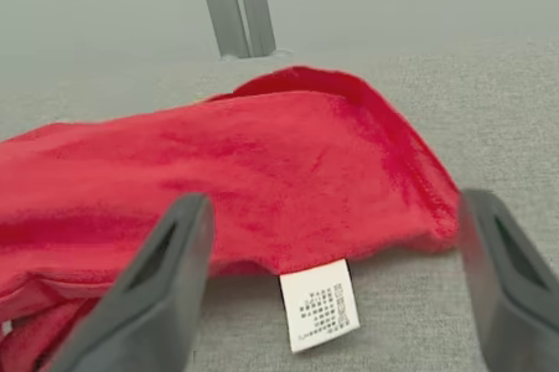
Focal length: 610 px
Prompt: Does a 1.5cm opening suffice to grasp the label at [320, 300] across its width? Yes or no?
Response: No.

